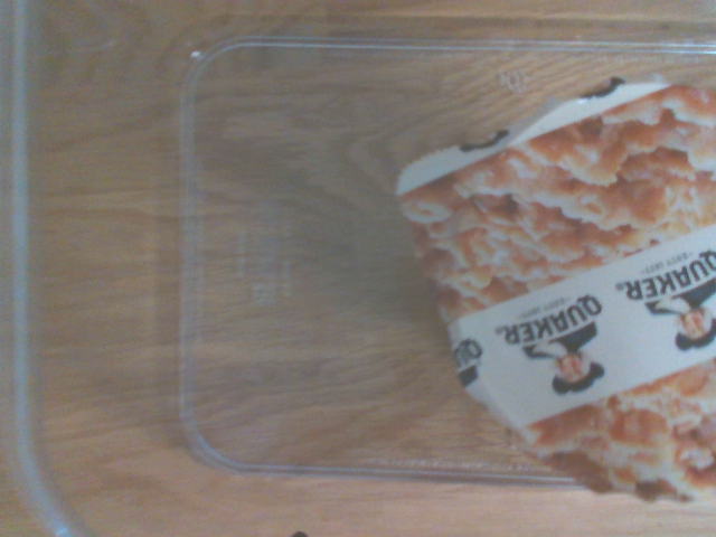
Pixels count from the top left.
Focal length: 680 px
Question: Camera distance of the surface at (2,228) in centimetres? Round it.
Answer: About 24 cm from the camera.

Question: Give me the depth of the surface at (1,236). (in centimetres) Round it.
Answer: Looks like 24 cm.

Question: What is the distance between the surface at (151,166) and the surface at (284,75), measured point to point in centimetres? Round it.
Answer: About 6 cm.

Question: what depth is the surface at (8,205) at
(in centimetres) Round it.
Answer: Roughly 25 cm from the viewpoint.

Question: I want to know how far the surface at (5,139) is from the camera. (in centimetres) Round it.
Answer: Somewhere near 25 cm.

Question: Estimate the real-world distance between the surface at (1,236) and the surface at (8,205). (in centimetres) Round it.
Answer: That's roughly 1 cm.

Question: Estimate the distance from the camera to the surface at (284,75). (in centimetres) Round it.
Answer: About 25 cm.

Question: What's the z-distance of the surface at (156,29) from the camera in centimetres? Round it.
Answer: Around 25 cm.

